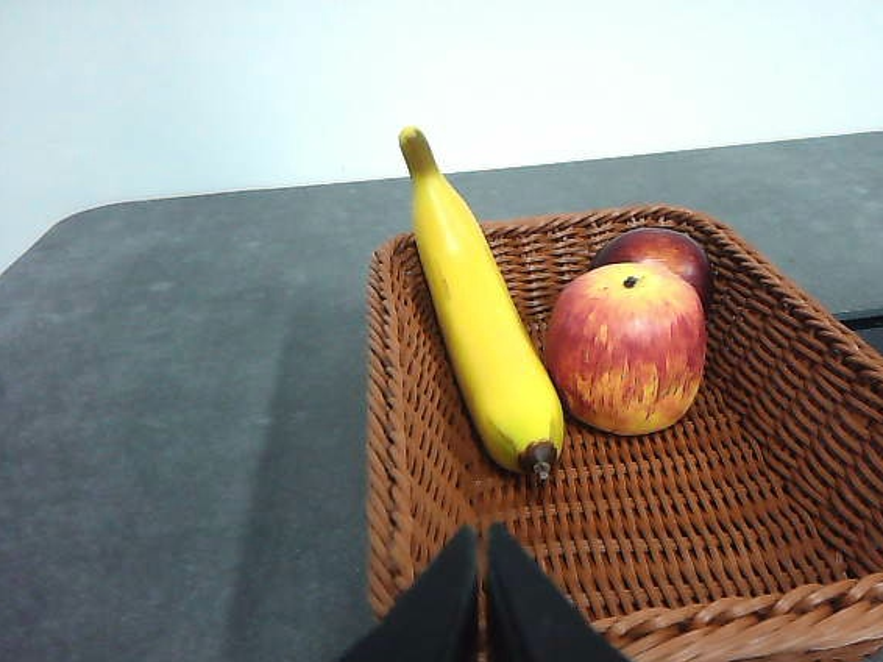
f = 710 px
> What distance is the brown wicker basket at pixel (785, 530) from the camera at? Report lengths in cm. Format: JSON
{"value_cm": 27.2}
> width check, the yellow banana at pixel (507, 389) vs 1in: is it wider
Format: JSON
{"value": true}
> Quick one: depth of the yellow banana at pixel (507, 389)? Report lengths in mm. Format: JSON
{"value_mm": 285}
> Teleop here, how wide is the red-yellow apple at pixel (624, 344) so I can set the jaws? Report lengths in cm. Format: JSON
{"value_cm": 6.8}
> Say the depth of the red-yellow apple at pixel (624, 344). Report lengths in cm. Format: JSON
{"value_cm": 28.7}
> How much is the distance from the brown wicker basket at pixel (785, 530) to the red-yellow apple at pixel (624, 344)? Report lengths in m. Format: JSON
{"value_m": 0.093}
